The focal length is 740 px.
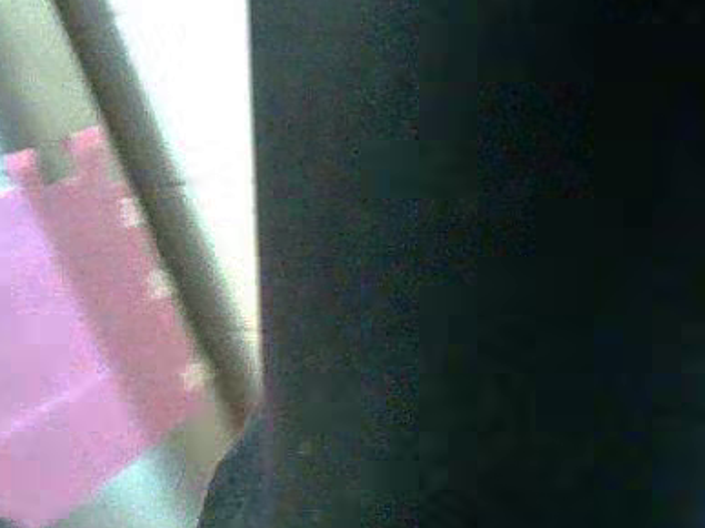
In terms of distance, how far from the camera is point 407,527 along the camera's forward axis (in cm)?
6.2

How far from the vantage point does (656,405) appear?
5.5cm

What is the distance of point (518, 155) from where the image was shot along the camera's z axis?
0.048 metres

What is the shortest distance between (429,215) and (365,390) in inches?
0.64

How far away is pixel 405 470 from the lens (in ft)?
0.198

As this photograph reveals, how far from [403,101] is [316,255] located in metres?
0.014

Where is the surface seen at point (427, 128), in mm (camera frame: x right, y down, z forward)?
(5, -9, 49)

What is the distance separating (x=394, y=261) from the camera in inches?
2.09

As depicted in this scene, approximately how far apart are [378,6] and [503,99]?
0.010 m

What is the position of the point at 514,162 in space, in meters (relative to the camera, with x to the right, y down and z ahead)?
(0.011, -0.007, 0.048)

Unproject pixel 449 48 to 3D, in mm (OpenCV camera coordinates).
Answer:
(6, -14, 48)

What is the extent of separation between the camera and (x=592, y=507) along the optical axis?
0.196 ft

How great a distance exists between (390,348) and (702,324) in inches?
0.88

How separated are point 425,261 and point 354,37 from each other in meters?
0.016

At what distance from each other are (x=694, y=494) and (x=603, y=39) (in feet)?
0.123

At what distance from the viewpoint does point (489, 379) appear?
56 mm

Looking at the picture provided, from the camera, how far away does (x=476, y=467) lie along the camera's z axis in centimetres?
6.0

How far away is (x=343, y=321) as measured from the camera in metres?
0.057
